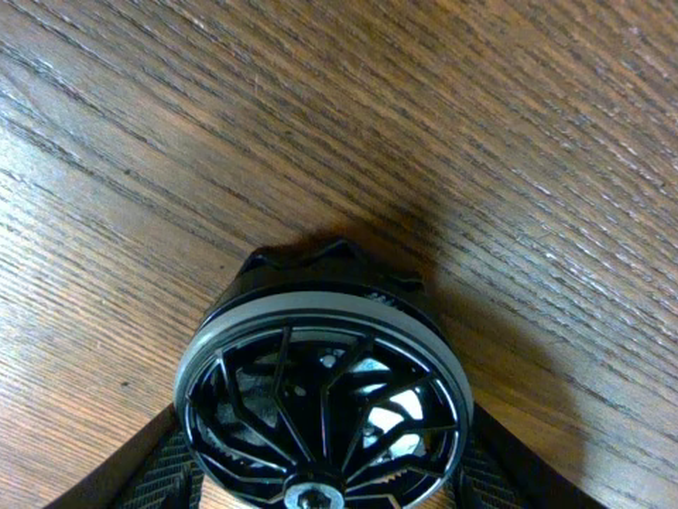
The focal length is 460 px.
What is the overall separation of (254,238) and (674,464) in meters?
0.12

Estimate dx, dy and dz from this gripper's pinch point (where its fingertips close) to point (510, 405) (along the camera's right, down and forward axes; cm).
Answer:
(4.3, 0.1, 1.1)

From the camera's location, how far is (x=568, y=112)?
0.08 m

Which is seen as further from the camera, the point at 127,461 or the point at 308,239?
the point at 308,239

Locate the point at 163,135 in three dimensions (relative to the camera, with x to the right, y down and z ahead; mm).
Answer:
(-31, -21, 81)

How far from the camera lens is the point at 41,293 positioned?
0.321ft

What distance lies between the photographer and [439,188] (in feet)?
0.27

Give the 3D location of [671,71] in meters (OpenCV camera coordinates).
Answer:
(0.052, -0.029, 0.073)

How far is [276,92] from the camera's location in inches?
3.03

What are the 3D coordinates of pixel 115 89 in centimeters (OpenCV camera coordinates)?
(-3.9, -2.8, 7.7)

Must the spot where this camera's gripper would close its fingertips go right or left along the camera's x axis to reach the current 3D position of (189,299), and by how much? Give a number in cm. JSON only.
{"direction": "left", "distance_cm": 2.8}

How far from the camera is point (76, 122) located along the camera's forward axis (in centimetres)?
8.0

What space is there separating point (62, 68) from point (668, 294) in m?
0.12

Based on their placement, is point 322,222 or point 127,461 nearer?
point 127,461

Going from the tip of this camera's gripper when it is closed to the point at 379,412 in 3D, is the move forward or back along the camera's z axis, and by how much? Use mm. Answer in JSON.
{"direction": "back", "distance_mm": 21}

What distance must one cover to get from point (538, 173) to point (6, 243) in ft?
0.34

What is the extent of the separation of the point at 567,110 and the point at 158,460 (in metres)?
0.09

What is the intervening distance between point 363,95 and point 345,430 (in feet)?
0.18

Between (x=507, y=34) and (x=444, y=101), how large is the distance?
0.044 ft

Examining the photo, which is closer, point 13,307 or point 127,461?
point 127,461

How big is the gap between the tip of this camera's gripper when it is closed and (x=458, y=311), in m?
0.04

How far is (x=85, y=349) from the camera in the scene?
0.344 feet

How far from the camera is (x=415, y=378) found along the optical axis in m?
0.07

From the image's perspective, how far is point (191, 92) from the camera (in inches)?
3.04

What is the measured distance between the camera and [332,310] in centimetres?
6.9
